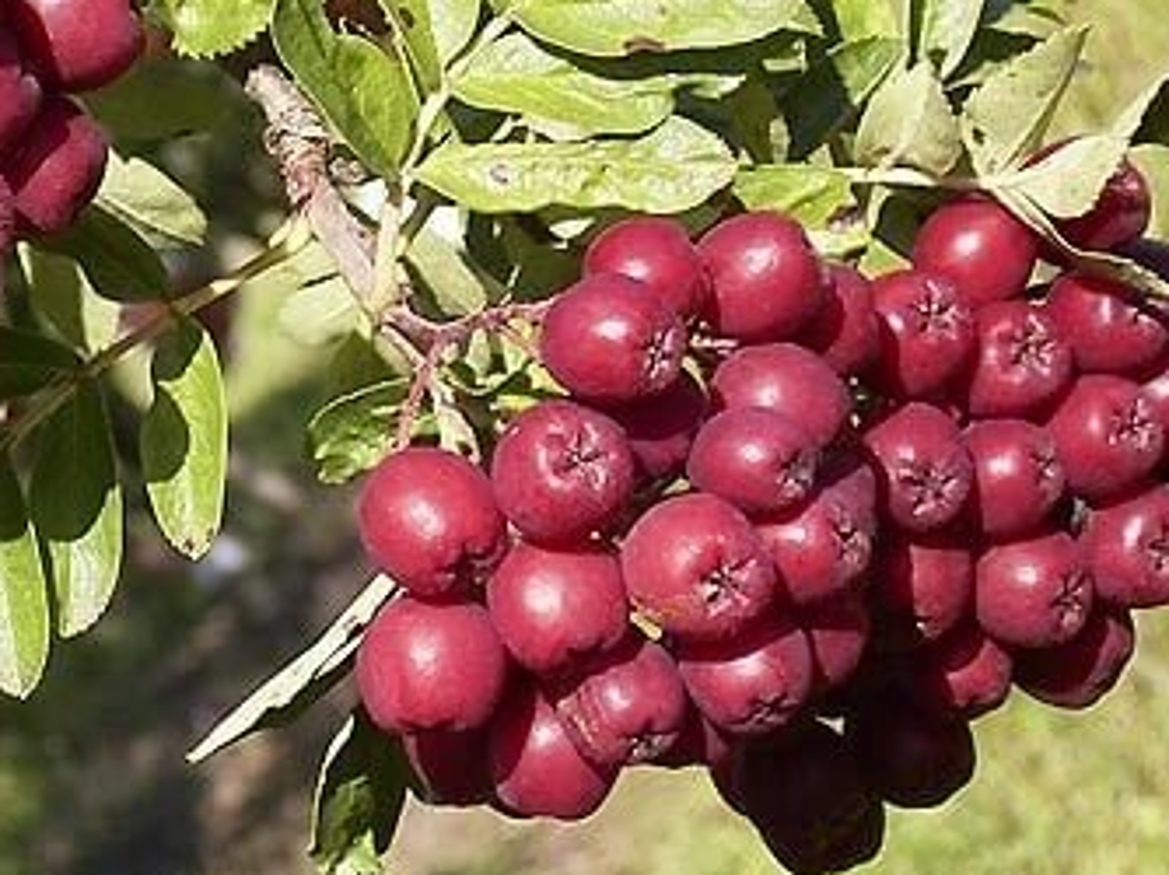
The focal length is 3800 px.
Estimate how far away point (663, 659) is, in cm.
35.7
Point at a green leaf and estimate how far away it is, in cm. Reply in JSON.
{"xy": [586, 173], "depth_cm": 36.8}
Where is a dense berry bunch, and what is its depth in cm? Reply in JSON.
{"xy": [799, 523], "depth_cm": 34.8}
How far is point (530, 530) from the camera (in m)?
0.35
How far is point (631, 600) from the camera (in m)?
0.35
